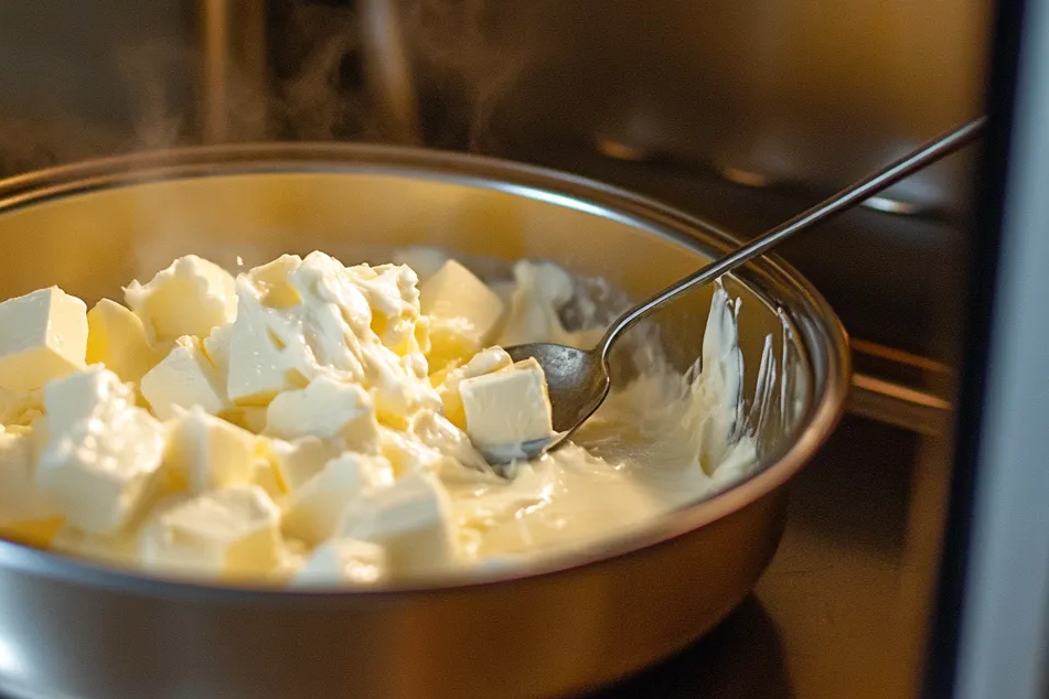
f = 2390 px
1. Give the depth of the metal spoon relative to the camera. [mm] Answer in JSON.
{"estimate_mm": 598}
